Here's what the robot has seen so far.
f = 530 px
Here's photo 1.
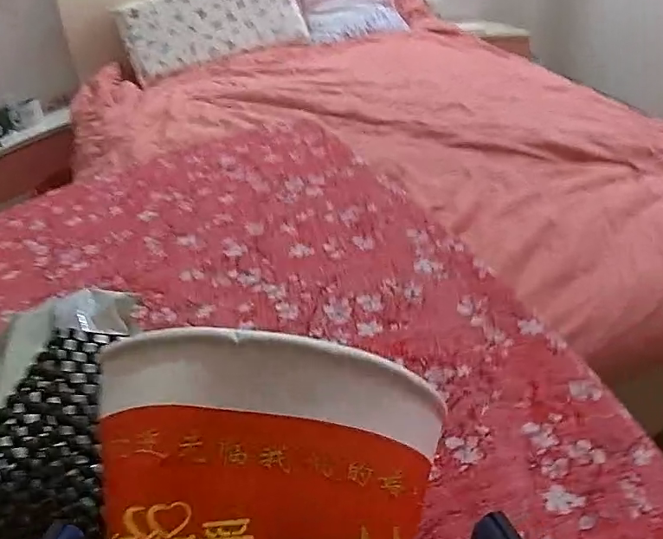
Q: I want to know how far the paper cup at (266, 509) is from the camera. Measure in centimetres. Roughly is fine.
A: About 10 cm
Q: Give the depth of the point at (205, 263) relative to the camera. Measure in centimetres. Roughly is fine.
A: About 27 cm
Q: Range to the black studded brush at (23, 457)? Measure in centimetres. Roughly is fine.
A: About 13 cm
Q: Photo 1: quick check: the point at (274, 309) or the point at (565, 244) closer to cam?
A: The point at (274, 309)
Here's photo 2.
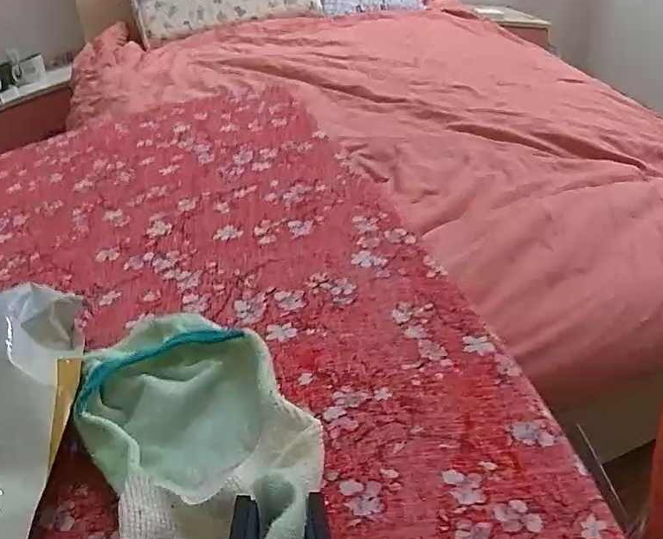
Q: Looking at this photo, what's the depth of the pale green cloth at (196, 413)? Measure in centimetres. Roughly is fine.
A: About 15 cm
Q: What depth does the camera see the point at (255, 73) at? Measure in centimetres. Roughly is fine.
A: About 132 cm
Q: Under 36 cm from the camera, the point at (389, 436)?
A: Yes
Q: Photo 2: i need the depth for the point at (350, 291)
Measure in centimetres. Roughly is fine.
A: About 20 cm
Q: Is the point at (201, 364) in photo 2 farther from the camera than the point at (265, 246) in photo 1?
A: No
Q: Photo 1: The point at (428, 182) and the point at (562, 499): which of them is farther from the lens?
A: The point at (428, 182)
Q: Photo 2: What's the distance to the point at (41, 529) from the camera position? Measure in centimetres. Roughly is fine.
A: About 12 cm
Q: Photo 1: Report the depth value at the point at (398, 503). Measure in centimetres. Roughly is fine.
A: About 11 cm
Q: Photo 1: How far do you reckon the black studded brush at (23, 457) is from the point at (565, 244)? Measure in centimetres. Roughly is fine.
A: About 71 cm
